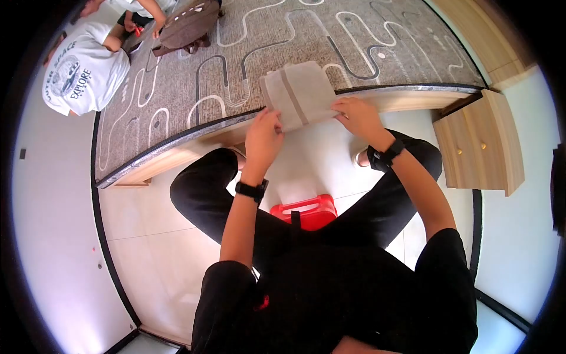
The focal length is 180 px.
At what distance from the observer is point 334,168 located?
0.832m

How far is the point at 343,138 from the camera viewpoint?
803 mm

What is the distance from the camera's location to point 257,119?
14.72 inches

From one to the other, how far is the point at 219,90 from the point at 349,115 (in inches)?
14.75

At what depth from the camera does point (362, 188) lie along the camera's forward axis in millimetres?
823

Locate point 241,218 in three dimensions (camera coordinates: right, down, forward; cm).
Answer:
(-9.2, 5.4, 33.8)

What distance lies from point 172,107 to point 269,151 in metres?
0.408

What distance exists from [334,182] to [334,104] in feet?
1.689

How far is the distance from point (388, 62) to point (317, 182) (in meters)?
0.600

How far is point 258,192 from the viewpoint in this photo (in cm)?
35.9

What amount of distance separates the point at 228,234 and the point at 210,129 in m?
0.301

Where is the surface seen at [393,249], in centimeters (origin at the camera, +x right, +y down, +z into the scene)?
(51.9, 29.3, 75.7)

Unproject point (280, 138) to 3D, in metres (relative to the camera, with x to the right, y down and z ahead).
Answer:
(-0.019, -0.112, 0.385)

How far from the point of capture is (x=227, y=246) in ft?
1.095

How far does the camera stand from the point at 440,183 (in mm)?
752

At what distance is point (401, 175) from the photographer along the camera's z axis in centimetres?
30.4

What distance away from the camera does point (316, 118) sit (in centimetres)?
40.6
